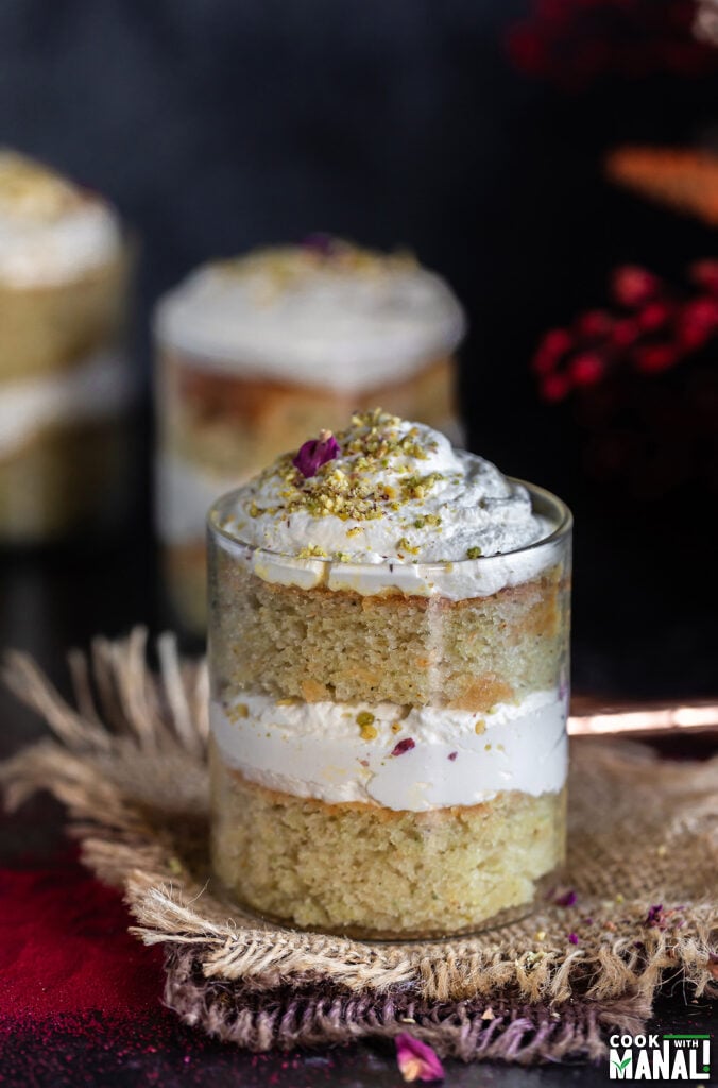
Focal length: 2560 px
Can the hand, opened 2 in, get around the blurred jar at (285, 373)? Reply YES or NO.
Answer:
NO
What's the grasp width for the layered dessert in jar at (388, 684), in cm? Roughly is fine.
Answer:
My estimate is 7 cm.
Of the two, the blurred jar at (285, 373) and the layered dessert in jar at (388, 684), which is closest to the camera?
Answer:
The layered dessert in jar, by the look of it.
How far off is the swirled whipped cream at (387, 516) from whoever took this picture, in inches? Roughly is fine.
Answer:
19 in, roughly.
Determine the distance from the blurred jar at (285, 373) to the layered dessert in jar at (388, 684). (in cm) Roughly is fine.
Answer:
They're about 22 cm apart.
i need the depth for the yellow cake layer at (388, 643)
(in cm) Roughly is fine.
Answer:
Roughly 48 cm from the viewpoint.
